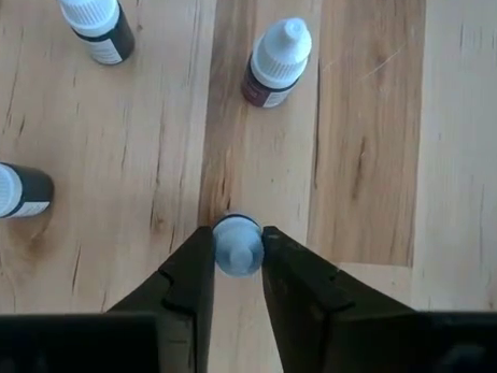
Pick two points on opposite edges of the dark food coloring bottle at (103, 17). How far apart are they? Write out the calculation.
Real size ≈ 1.7 cm
Edges: (74, 31), (121, 9)
Size in the image = √((121 - 74)² + (31 - 9)²) = 52 px
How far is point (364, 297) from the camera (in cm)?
6.2
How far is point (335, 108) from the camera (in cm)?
14.3
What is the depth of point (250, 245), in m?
0.102
